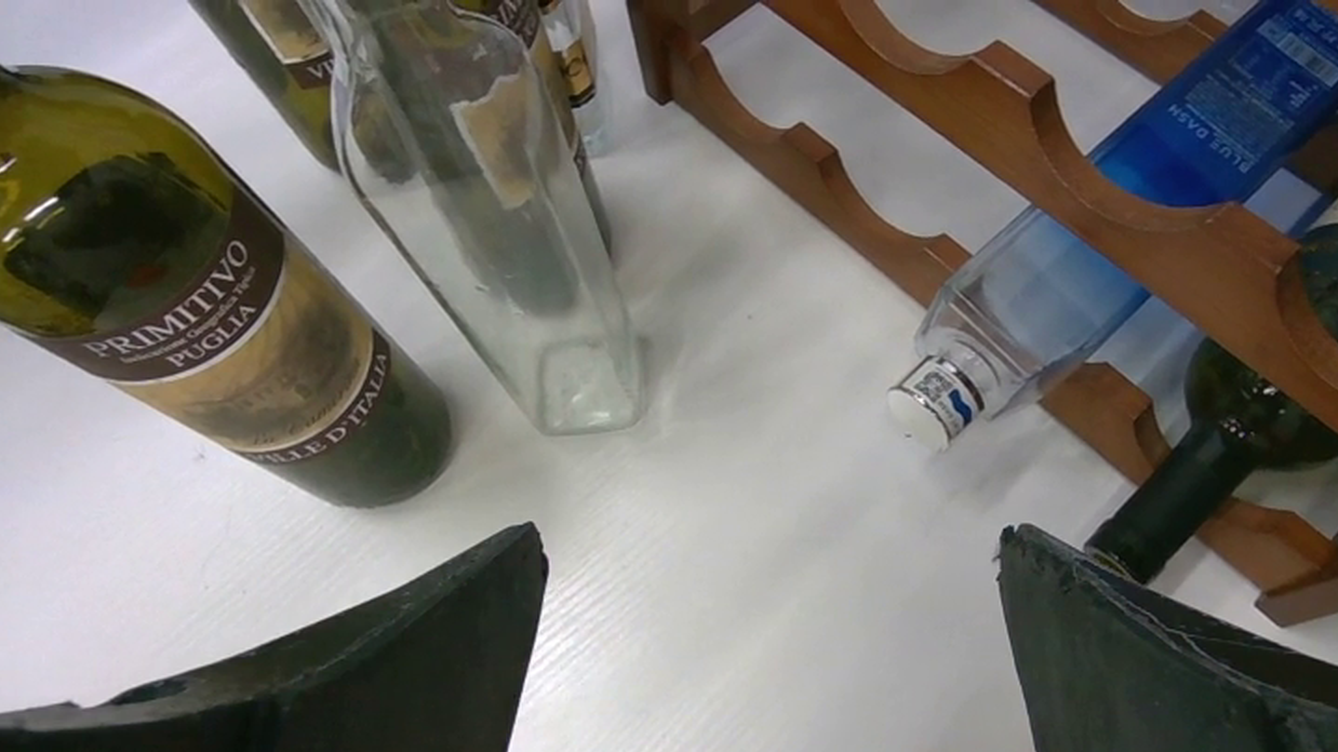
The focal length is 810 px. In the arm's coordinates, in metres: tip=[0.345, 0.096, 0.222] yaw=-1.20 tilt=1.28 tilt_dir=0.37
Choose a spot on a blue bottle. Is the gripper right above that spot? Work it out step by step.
Blue bottle: at (1035, 298)
Where the gripper would land: (773, 678)
Offset right in the picture ≈ 0.103 m
Offset up in the picture ≈ 0.134 m
Picture right, in the arm's axes = (cos(yaw), sin(yaw)) = (cos(-1.20), sin(-1.20)) = (0.362, -0.932)
Picture up, in the arm's axes = (-sin(yaw), cos(yaw)) = (0.932, 0.362)
Move = offset right · picture right + offset up · picture up = 0.103 · (0.362, -0.932) + 0.134 · (0.932, 0.362) = (0.162, -0.047) m
Target = tip + move = (0.345, 0.096) + (0.162, -0.047) = (0.507, 0.049) m
Distance to move = √(0.162² + (-0.047)²) = 0.169 m
Lined up (within 0.02 m)? 0.169 ≥ 0.02, so no
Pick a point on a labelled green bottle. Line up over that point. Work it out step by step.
Labelled green bottle: at (268, 36)
Where the gripper would land: (773, 678)
Offset right in the picture ≈ -0.225 m
Offset up in the picture ≈ 0.262 m
Picture right, in the arm's axes = (cos(yaw), sin(yaw)) = (cos(-1.20), sin(-1.20)) = (0.362, -0.932)
Picture up, in the arm's axes = (-sin(yaw), cos(yaw)) = (0.932, 0.362)
Move = offset right · picture right + offset up · picture up = -0.225 · (0.362, -0.932) + 0.262 · (0.932, 0.362) = (0.163, 0.305) m
Target = tip + move = (0.345, 0.096) + (0.163, 0.305) = (0.508, 0.401) m
Distance to move = √(0.163² + 0.305²) = 0.346 m
Lined up before moving (within 0.02 m)? 0.346 ≥ 0.02, so no
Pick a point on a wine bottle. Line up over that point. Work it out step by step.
Wine bottle: at (159, 280)
Where the gripper would land: (773, 678)
Offset right in the picture ≈ -0.168 m
Offset up in the picture ≈ 0.084 m
Picture right, in the arm's axes = (cos(yaw), sin(yaw)) = (cos(-1.20), sin(-1.20)) = (0.362, -0.932)
Picture up, in the arm's axes = (-sin(yaw), cos(yaw)) = (0.932, 0.362)
Move = offset right · picture right + offset up · picture up = -0.168 · (0.362, -0.932) + 0.084 · (0.932, 0.362) = (0.017, 0.187) m
Target = tip + move = (0.345, 0.096) + (0.017, 0.187) = (0.362, 0.283) m
Distance to move = √(0.017² + 0.187²) = 0.188 m
Lined up before moving (within 0.02 m)? 0.188 ≥ 0.02, so no
